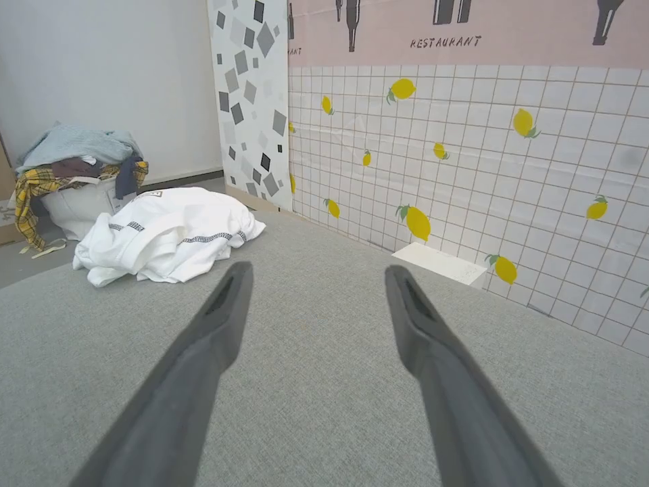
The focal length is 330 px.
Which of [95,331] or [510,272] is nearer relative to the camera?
[95,331]

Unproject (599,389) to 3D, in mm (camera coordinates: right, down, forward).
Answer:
(221, 117, 270)

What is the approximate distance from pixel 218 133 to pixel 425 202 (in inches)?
58.27

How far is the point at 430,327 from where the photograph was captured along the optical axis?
82mm

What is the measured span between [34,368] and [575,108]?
93.3cm

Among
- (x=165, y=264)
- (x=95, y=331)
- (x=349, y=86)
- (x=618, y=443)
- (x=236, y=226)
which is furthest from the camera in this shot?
(x=349, y=86)

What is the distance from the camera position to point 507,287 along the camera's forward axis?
87.2cm

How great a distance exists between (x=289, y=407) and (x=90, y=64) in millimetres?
1840

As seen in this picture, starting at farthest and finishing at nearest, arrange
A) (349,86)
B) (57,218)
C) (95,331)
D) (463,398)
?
(57,218), (349,86), (95,331), (463,398)

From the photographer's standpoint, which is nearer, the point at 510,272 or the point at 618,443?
the point at 618,443

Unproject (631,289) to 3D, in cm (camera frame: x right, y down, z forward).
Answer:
(62.6, 9.4, 68.9)

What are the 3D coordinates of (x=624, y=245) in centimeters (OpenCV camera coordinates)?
(59.8, 0.3, 67.5)

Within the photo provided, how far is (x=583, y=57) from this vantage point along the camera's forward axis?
0.63 metres

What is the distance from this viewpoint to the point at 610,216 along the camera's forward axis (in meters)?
0.68

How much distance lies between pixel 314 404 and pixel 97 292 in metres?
0.31

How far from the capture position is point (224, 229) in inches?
17.22

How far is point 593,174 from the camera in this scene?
26.62 inches

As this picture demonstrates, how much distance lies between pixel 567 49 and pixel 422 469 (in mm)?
784

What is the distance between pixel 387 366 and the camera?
0.929 ft

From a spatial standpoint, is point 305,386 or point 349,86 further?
point 349,86

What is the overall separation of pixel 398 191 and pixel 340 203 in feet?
0.81

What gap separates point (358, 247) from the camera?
0.51 m

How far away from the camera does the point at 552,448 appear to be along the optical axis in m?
0.22
